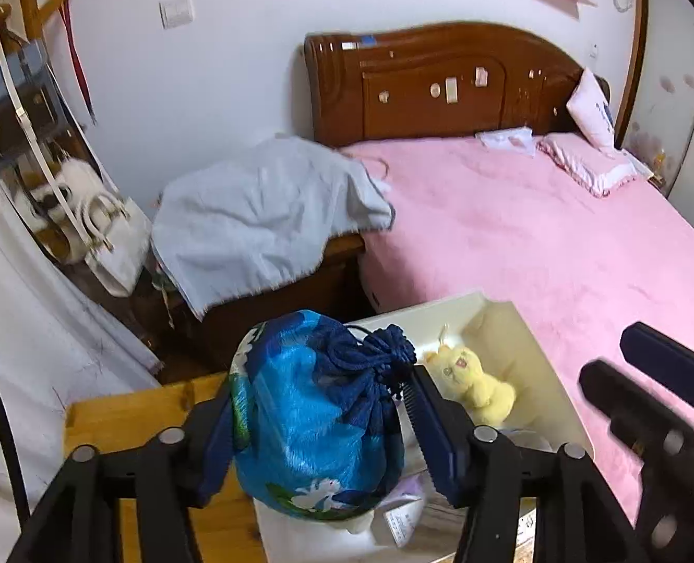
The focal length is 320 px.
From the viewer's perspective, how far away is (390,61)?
79.7 centimetres

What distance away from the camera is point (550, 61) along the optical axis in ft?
3.053

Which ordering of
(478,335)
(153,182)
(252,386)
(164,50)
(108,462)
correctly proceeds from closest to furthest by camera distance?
(108,462)
(252,386)
(478,335)
(164,50)
(153,182)

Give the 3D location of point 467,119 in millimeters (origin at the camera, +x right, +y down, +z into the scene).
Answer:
(455, -601, 1025)

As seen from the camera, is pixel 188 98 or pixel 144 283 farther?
pixel 144 283

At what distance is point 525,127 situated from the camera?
44.26 inches

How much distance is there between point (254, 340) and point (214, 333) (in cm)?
82.0

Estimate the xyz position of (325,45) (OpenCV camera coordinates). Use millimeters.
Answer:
(-47, -664, 718)

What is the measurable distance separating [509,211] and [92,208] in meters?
1.002

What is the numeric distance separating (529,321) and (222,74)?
1005 mm

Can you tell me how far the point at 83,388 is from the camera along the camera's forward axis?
1.425 feet

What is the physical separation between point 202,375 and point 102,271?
0.553m

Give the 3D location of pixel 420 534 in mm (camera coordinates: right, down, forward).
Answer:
(71, 224, 214)

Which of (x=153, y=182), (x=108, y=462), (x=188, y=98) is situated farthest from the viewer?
(x=153, y=182)

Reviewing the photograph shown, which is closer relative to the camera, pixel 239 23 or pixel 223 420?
pixel 223 420

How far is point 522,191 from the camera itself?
85.4cm

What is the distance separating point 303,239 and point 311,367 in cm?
62.9

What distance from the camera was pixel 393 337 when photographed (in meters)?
0.112

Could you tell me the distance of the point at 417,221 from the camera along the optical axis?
2.375 ft

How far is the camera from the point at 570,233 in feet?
2.417

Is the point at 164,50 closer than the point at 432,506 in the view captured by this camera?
No

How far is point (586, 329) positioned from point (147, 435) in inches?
31.30

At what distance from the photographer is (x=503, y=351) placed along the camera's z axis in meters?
0.353
